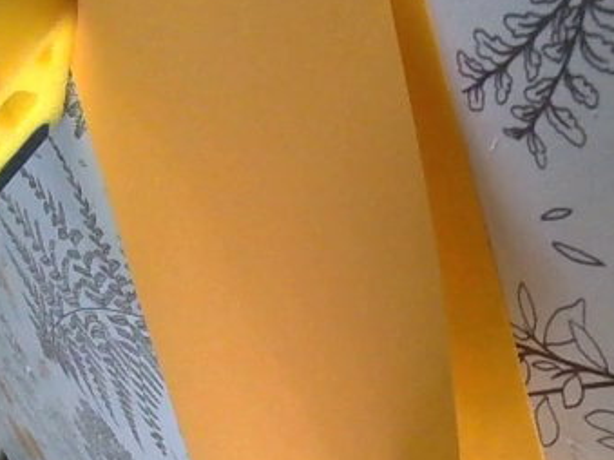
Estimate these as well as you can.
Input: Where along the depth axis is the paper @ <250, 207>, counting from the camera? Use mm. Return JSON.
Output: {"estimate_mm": 110}
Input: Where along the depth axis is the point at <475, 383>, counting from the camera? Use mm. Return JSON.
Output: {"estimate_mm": 83}
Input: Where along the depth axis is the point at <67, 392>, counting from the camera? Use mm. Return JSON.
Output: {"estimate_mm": 297}
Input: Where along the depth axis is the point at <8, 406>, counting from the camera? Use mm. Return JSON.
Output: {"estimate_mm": 466}
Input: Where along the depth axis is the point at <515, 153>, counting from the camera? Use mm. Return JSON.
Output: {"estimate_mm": 69}
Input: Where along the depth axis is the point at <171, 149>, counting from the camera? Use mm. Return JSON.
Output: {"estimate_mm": 125}
